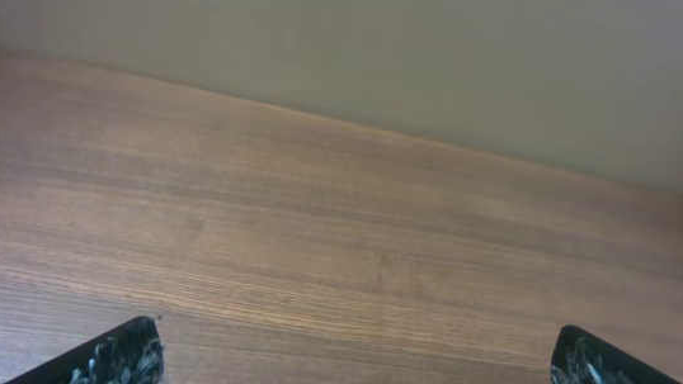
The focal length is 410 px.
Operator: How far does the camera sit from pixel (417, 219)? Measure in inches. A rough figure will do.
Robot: 17 inches
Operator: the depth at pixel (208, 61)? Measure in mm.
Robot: 587 millimeters
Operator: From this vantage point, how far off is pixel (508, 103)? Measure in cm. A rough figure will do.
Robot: 60 centimeters
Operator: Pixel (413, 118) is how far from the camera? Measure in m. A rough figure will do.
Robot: 0.62 meters
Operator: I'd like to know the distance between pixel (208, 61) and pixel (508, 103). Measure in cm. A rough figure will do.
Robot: 44 centimeters
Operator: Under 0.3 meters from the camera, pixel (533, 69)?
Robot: no
